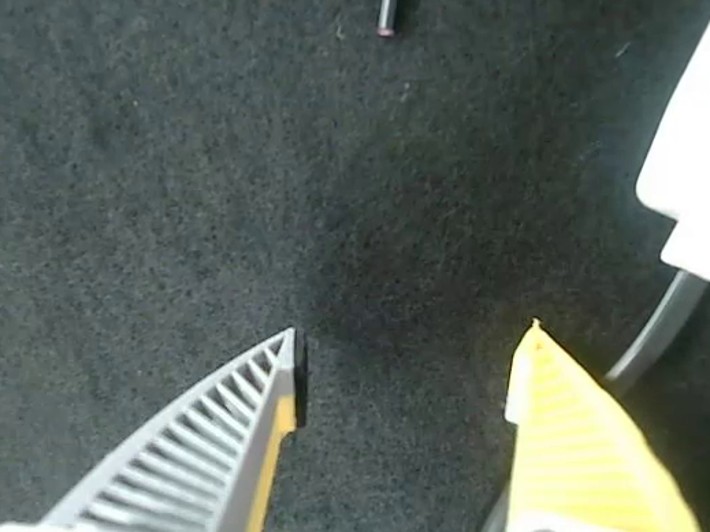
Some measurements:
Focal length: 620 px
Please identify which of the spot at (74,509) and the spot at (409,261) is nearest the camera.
The spot at (74,509)
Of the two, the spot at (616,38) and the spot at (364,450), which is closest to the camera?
The spot at (616,38)
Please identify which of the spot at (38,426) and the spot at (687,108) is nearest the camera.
The spot at (687,108)
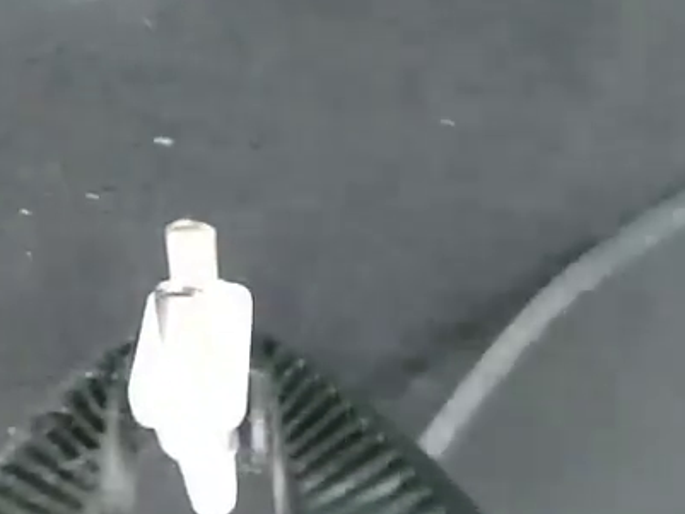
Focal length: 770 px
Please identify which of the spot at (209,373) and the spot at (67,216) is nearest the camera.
The spot at (209,373)
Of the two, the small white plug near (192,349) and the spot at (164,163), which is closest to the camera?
The small white plug near (192,349)
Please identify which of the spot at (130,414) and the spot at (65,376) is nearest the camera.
The spot at (130,414)
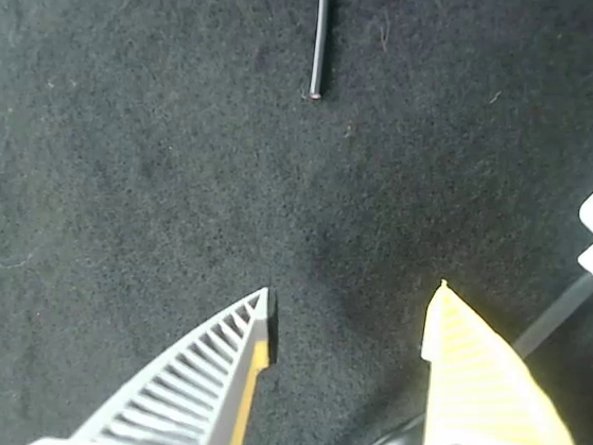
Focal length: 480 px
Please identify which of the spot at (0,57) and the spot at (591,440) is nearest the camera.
The spot at (591,440)
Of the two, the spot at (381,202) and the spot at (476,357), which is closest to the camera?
The spot at (476,357)
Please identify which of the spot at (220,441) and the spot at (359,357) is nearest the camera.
The spot at (220,441)
